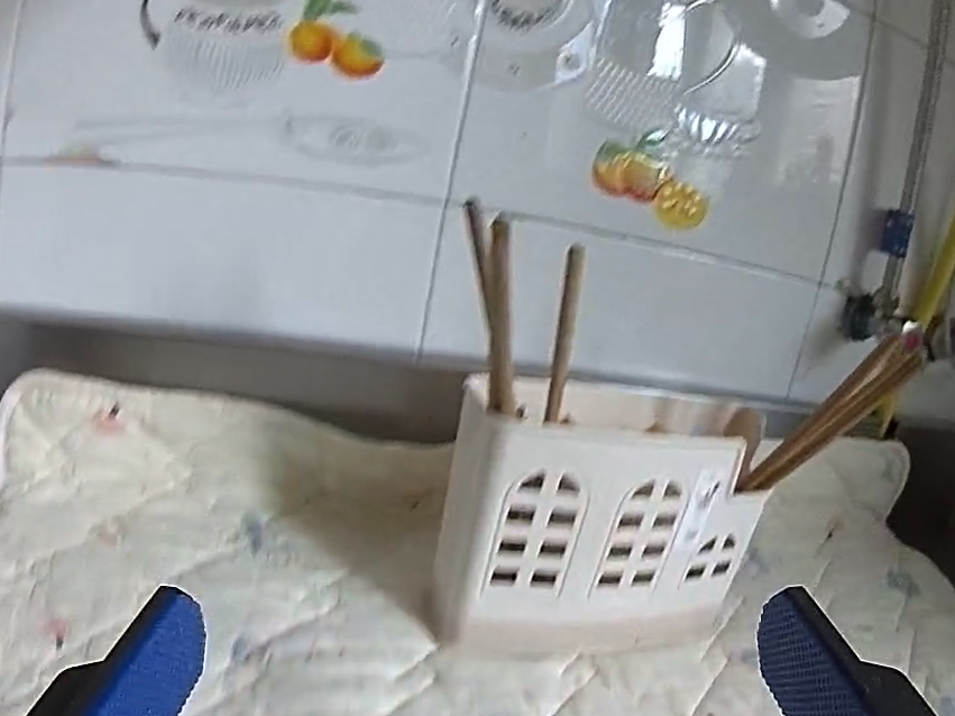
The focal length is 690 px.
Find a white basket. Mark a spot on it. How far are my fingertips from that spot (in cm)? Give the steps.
Where the fingertips would meet: at (480, 577), depth ≈ 13.1 cm
White basket: at (600, 530), depth ≈ 35.8 cm
Forward = object depth - fingertip depth = 35.8 - 13.1 = 22.7 cm
Right of the fingertips ≈ 6.3 cm
Down from the fingertips ≈ 3.5 cm
Distance = √(forward² + right² + down²) = √(22.7² + 6.3² + 3.5²) = 23.8 cm
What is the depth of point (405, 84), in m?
0.430
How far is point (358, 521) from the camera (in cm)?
47.4
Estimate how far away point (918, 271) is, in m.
0.565
